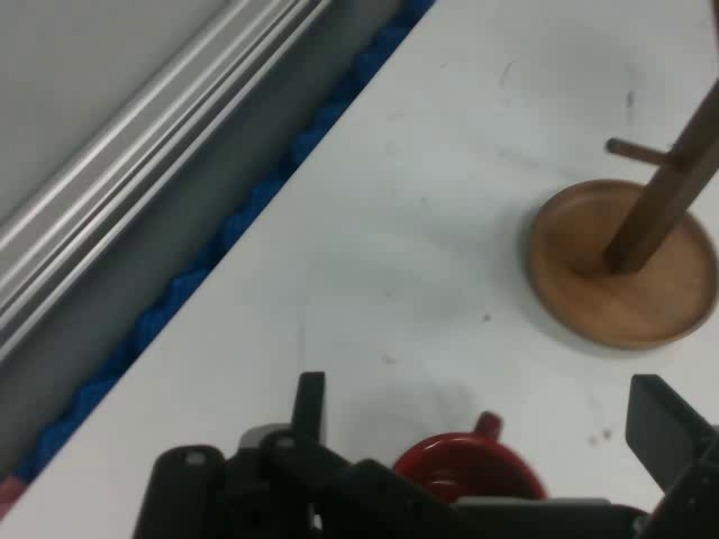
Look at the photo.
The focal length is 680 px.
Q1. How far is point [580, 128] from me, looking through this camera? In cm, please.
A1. Roughly 63.3 cm from the viewpoint.

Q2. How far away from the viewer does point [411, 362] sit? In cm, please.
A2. 51.5 cm, roughly.

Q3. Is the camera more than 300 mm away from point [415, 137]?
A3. Yes

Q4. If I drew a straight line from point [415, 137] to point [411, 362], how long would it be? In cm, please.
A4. ~21.9 cm

